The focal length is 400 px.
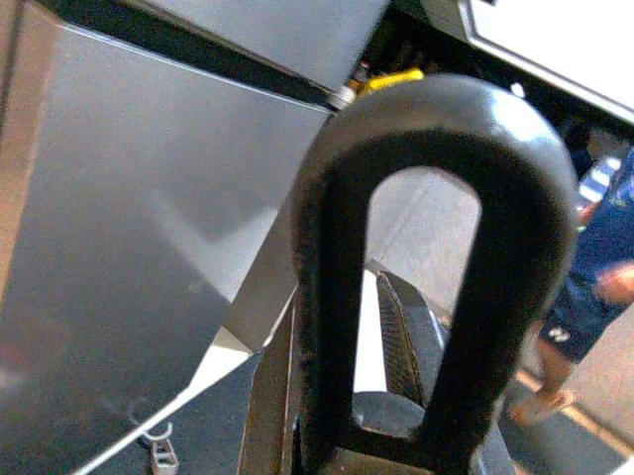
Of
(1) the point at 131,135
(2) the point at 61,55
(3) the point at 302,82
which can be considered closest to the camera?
(2) the point at 61,55

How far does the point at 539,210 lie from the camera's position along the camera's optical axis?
6.6 cm

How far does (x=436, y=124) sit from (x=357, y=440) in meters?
0.053

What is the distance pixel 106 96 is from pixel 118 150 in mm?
64

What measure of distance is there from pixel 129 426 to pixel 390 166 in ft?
3.451

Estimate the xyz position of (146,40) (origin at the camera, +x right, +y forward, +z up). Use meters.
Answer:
(-0.155, 0.363, 0.176)

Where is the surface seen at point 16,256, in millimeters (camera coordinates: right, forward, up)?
(-296, 393, -24)

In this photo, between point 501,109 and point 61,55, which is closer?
point 501,109

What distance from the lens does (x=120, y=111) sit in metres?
0.384

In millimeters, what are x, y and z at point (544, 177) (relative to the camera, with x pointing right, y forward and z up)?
(37, 65, 9)

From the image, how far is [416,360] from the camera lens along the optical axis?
0.073 metres

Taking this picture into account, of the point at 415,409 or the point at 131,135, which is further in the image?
the point at 131,135

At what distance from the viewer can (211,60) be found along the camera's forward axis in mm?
442

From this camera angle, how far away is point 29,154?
0.341m

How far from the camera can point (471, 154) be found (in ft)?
0.216

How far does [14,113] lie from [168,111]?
5.64 inches

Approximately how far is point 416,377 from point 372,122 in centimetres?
4.6

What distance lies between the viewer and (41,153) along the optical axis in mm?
348

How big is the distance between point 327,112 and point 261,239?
11.84 inches

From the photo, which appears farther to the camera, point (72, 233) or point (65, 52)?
point (72, 233)

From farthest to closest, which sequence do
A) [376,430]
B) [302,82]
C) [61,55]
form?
1. [302,82]
2. [61,55]
3. [376,430]

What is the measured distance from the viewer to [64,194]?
1.289 feet

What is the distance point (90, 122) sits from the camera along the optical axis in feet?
1.197
